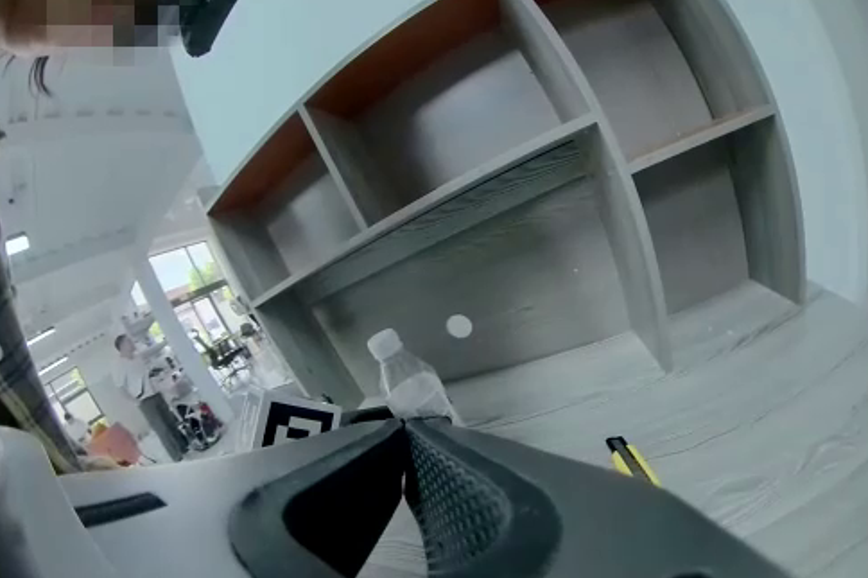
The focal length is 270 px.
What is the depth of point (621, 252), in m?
0.323
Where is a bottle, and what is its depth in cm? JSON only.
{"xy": [413, 390], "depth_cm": 27.4}
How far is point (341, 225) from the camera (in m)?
0.514
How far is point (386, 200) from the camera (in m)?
0.435
